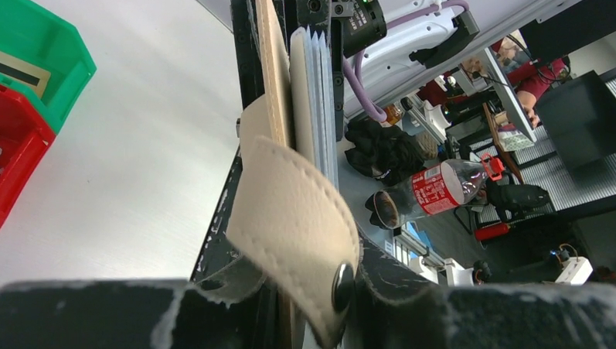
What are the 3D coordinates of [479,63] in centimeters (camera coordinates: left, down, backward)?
(-52.4, -34.0, -99.3)

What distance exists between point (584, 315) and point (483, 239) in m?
4.75

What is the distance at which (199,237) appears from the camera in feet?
1.67

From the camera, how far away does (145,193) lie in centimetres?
47.7

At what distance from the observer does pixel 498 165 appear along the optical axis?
68.8cm

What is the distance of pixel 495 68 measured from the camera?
0.94 meters

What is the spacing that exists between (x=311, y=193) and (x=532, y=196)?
14.434ft

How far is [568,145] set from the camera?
373.0 cm

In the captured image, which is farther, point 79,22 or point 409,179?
point 409,179

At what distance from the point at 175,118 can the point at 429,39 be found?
0.41 m

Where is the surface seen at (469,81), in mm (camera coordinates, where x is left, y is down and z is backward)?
(-500, -287, -1010)

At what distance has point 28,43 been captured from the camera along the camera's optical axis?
1.381 feet

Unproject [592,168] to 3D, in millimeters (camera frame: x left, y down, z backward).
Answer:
(-3152, -69, -3548)

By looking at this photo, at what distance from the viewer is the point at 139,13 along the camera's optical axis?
595 millimetres

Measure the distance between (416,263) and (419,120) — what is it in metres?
0.78

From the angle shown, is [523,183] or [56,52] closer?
[56,52]

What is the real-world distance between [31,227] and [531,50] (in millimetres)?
1106

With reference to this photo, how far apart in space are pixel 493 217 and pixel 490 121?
61.17 inches

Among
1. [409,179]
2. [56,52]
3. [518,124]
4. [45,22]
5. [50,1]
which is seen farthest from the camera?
[518,124]

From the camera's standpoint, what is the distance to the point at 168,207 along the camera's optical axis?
1.616 feet

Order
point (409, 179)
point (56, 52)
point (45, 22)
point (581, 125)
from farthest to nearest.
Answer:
1. point (581, 125)
2. point (409, 179)
3. point (56, 52)
4. point (45, 22)

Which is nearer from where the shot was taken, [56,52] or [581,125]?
[56,52]

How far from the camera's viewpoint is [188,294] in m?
0.03
